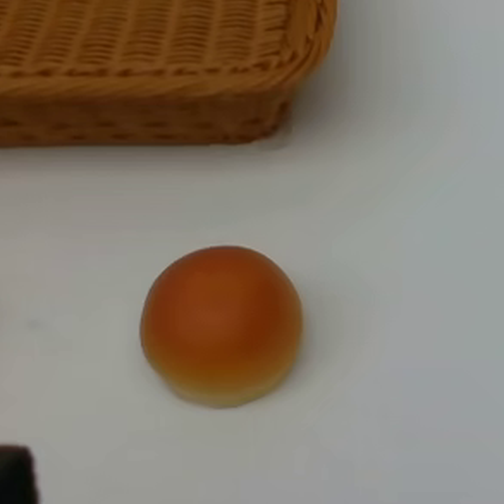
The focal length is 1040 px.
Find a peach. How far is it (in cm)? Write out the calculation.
Pixel: (219, 325)
Opposite edges: (141, 317), (302, 334)
Span in the image = √((302 - 141)² + (334 - 317)²) = 162 px
Physical span ≈ 6.5 cm
Depth = focal length · physical span / span in the image = 1040 · 6.5 / 162 = 41.7 cm
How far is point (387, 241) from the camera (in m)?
0.505
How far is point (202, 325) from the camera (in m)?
0.412
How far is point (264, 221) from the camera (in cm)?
51.4
